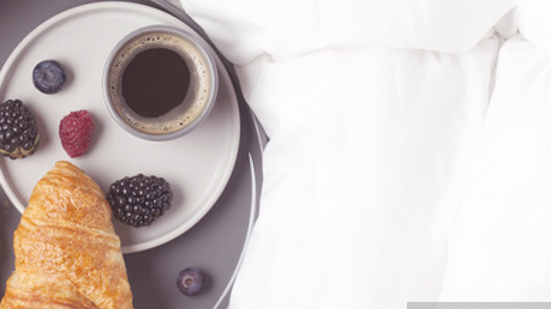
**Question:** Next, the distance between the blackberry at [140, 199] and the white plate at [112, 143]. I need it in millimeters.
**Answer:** 37 millimetres.

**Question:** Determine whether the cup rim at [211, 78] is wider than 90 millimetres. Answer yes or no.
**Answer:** No.

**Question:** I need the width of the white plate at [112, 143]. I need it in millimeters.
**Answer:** 132 millimetres.

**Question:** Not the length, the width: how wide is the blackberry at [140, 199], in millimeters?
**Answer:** 26 millimetres.

